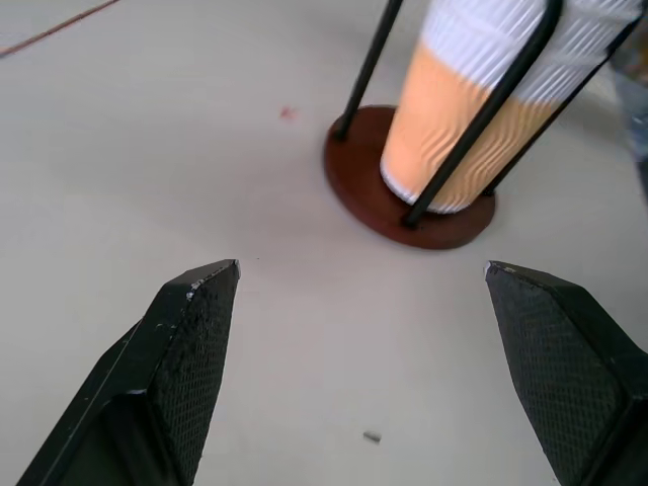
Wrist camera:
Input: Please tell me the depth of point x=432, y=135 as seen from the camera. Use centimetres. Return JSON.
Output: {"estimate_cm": 17.4}
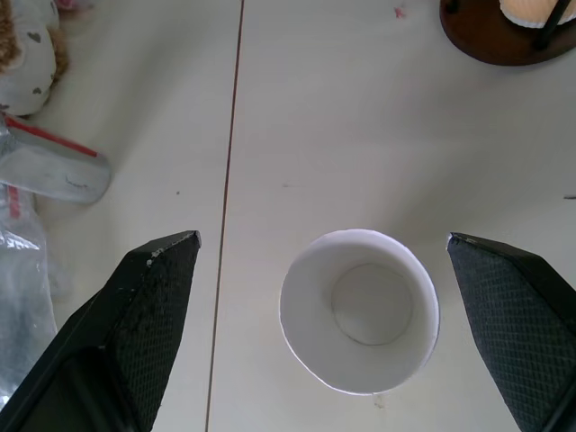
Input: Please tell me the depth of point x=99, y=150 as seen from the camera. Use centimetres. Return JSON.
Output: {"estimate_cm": 31.4}
